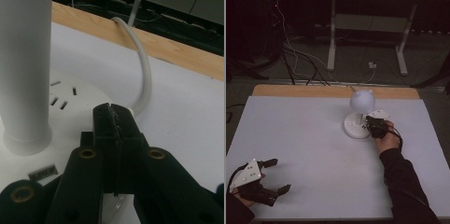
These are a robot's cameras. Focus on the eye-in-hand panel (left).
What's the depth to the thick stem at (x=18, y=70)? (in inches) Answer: It's roughly 2.4 in from the lens.
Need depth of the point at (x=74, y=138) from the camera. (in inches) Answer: Roughly 4.2 in.
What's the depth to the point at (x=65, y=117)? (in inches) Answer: 4.5 in, roughly.
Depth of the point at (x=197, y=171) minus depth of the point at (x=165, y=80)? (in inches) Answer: I'd say -2.4 in.
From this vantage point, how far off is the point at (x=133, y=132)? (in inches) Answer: 3.2 in.
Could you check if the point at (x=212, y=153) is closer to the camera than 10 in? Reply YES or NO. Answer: YES
